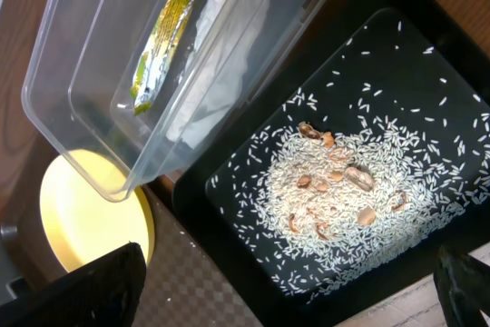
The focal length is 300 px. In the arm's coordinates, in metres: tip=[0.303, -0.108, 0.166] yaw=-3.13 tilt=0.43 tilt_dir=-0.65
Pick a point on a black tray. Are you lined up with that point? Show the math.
Black tray: pixel (489, 219)
Going straight down, the gripper lands at: (354, 172)
Gap right in the image ≈ 0.101 m
Gap up in the image ≈ -0.026 m
Image right, in the arm's axes = (cos(yaw), sin(yaw)) = (cos(-3.13), sin(-3.13)) = (-1.000, -0.012)
Image up, in the arm's axes = (-sin(yaw), cos(yaw)) = (0.012, -1.000)
Move = gap right × image right + gap up × image up = 0.101 × (-1.000, -0.012) + (-0.026) × (0.012, -1.000) = (-0.101, 0.025) m
Goal = tip + move = (0.303, -0.108) + (-0.101, 0.025) = (0.202, -0.083) m
Length of the move = √((-0.101)² + 0.025²) = 0.104 m
Lined up (within 0.02 m)? 0.104 ≥ 0.02, so no
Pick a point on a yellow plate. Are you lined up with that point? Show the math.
Yellow plate: pixel (92, 225)
Going straight down, the gripper lands at: (354, 172)
Gap right in the image ≈ -0.330 m
Gap up in the image ≈ -0.096 m
Image right, in the arm's axes = (cos(yaw), sin(yaw)) = (cos(-3.13), sin(-3.13)) = (-1.000, -0.012)
Image up, in the arm's axes = (-sin(yaw), cos(yaw)) = (0.012, -1.000)
Move = gap right × image right + gap up × image up = -0.330 × (-1.000, -0.012) + (-0.096) × (0.012, -1.000) = (0.329, 0.100) m
Goal = tip + move = (0.303, -0.108) + (0.329, 0.100) = (0.632, -0.008) m
Length of the move = √(0.329² + 0.100²) = 0.344 m
Lined up (within 0.02 m)? 0.344 ≥ 0.02, so no
